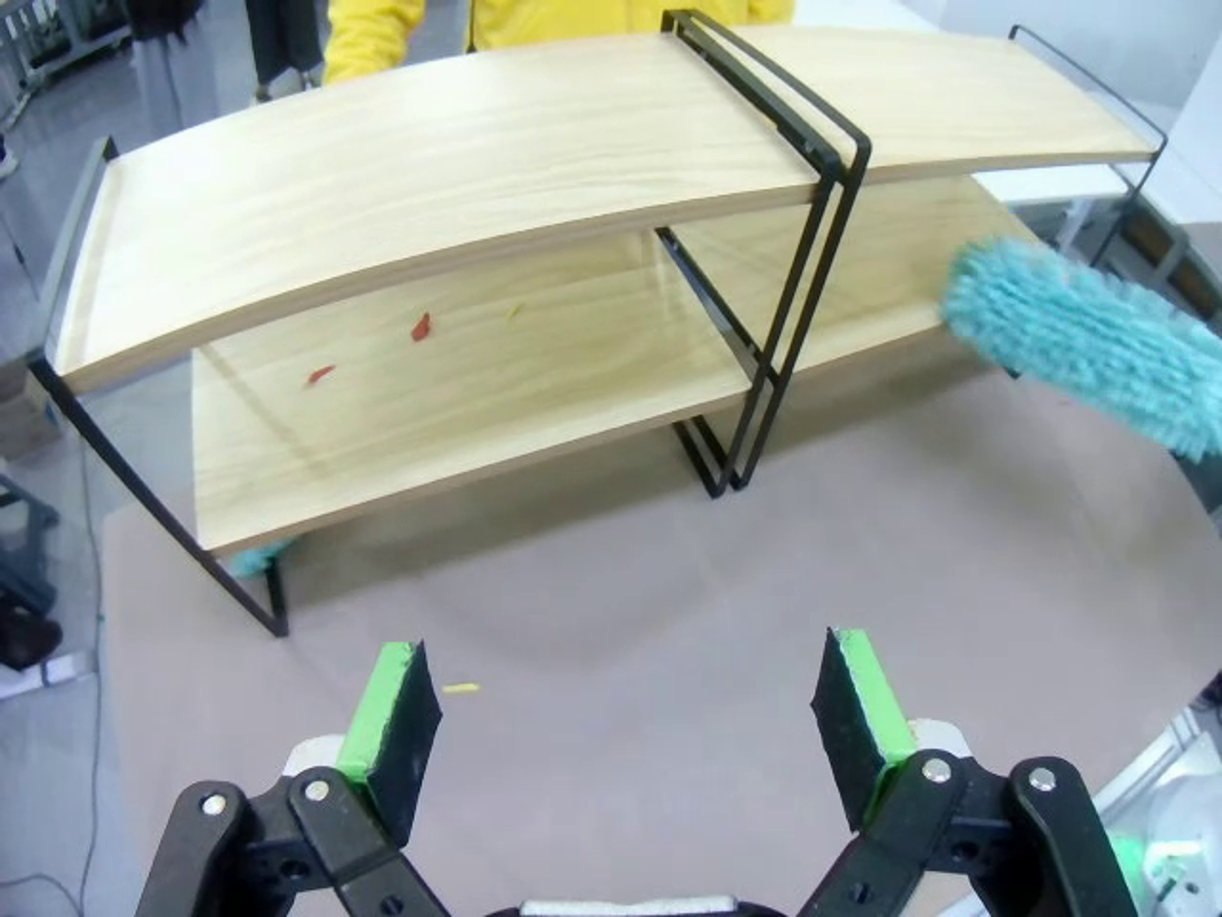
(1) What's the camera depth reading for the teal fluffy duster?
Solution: 42.0 centimetres.
